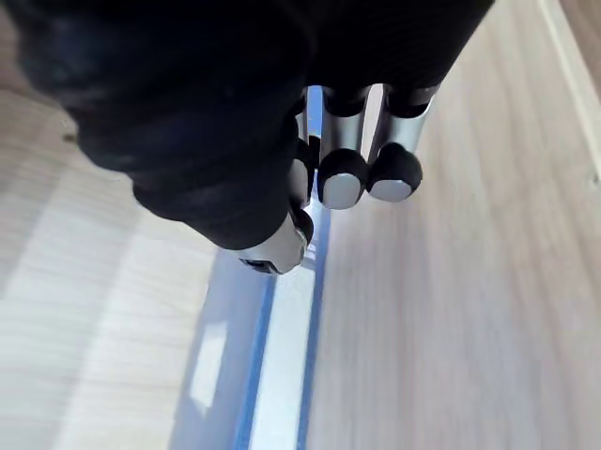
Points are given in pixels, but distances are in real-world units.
d(point (163,351), point (571,298)) - 35.1 centimetres
viewer distance to point (163,351) - 32.2 centimetres
depth reading for point (67,373) - 27.7 centimetres
depth to point (161,190) - 6.5 centimetres
estimated depth of point (506,332) - 12.0 centimetres
